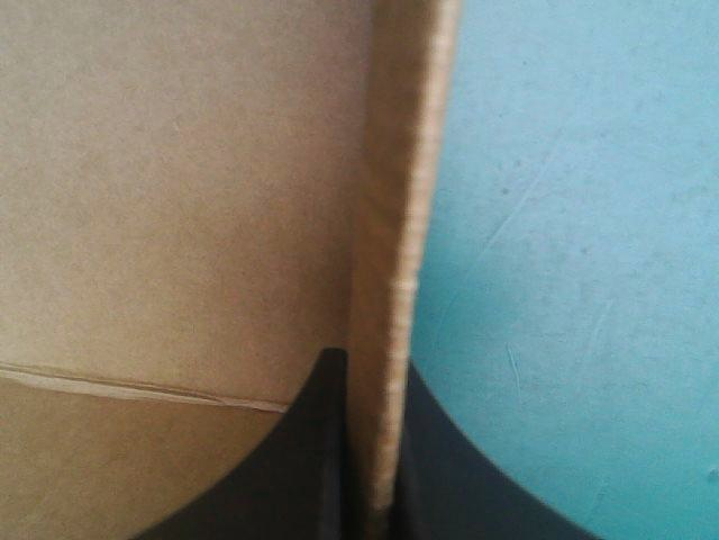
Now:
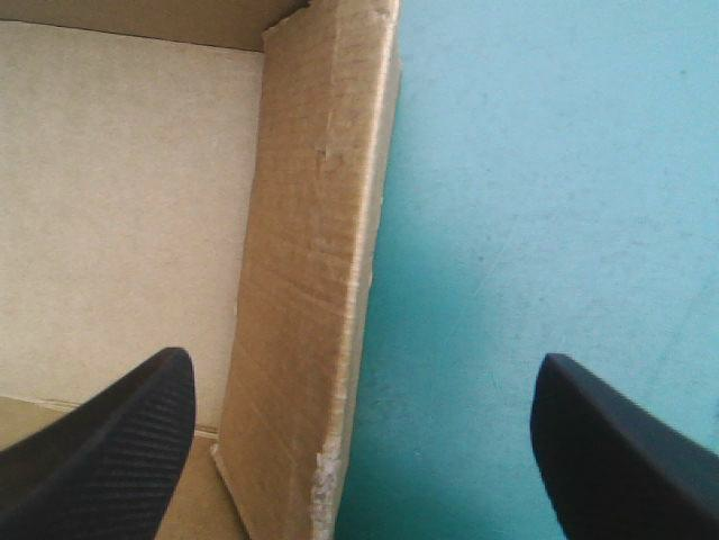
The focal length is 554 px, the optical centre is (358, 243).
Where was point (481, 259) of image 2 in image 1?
[505, 191]
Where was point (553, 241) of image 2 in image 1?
[607, 169]
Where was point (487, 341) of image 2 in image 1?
[504, 304]
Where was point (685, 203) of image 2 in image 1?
out of view
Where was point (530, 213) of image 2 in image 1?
[579, 128]
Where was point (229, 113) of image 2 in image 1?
out of view
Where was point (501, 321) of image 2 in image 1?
[526, 278]
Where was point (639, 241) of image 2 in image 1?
out of view
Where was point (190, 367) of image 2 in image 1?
on the gripper
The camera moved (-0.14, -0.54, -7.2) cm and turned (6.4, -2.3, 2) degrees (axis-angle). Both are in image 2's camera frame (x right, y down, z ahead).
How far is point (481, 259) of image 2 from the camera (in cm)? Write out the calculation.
Match in image 1: (505, 191)
Lens distortion: small
Corrected for the turn = (505, 191) rotated by (-6.4, 2.3, -2) degrees = (527, 247)
Parallax in x = 527 - 481 = 46 px
Pixels from centre = 527 - 358 = 169 px
Depth = (focal length · move right - pixels from centre · move ahead) / parallax = (554 · (-0.14) - 169 · (-7.2)) / 46 = (-77.56 - (-1216.8)) / 46 = 1139.24 / 46 = 24.8 cm
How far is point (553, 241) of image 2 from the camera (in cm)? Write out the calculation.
Match in image 1: (607, 169)
Lens distortion: small
Corrected for the turn = (607, 169) rotated by (-6.4, 2.3, -2) degrees = (630, 221)
Parallax in x = 630 - 553 = 77 px
Pixels from centre = 630 - 358 = 272 px
Depth = (focal length · move right - pixels from centre · move ahead) / parallax = (554 · (-0.14) - 272 · (-7.2)) / 77 = (-77.56 - (-1958.4)) / 77 = 1880.84 / 77 = 24.4 cm
